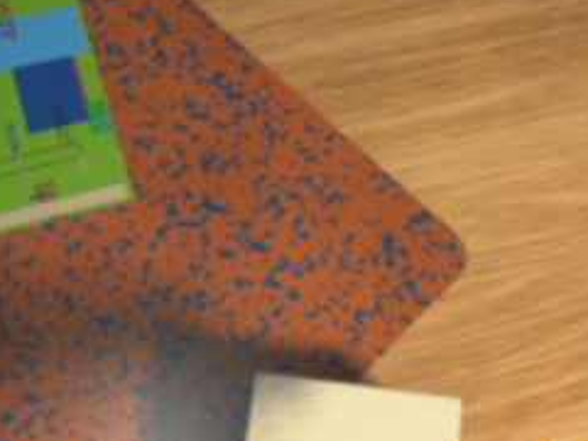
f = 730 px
[request] What's the z-distance of the spot at x=143, y=160 from the camera?
[reply] I'd estimate 29.1 cm.
[request] Estimate depth: the spot at x=388, y=153.
[reply] The camera is 29.6 cm from the spot at x=388, y=153.
[request] The spot at x=231, y=30: how much farther than the spot at x=25, y=229?
[reply] Close to 4.2 cm.
